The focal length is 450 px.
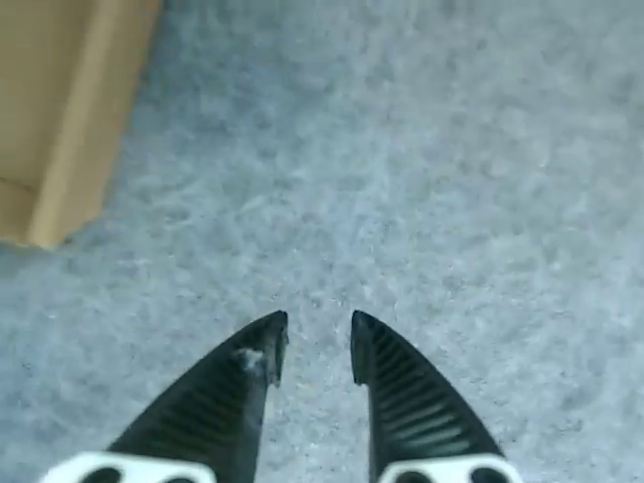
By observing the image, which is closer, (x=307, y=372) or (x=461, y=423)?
(x=461, y=423)

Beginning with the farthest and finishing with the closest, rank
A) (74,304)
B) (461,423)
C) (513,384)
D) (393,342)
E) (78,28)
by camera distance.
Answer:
1. (513,384)
2. (74,304)
3. (78,28)
4. (393,342)
5. (461,423)

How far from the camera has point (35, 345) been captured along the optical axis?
18.8cm

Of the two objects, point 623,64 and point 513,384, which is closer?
point 623,64

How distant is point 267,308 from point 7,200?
0.10m

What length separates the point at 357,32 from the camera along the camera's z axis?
16.3cm

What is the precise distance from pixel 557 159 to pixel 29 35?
0.20 metres

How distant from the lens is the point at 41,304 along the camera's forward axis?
0.18 m

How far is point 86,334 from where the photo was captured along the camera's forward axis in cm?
18.8

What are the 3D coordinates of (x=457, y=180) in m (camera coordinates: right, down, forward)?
(0.049, -0.024, 0.179)

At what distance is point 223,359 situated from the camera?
101 millimetres

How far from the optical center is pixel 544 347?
0.20m

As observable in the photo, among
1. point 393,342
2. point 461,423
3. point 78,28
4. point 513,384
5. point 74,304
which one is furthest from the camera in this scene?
point 513,384

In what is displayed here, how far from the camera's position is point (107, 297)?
0.18 metres

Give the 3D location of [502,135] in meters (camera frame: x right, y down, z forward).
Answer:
(0.065, -0.041, 0.175)

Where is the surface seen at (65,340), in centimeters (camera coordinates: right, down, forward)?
(-11.1, 4.1, 18.8)

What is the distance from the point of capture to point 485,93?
0.561 ft

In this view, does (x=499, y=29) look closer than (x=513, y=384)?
Yes

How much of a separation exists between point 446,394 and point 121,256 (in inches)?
5.49

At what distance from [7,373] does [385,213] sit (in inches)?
6.78

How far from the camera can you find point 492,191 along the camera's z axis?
0.592 feet

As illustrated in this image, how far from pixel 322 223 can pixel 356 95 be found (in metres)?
0.05

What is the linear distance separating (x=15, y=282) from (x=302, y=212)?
117 mm
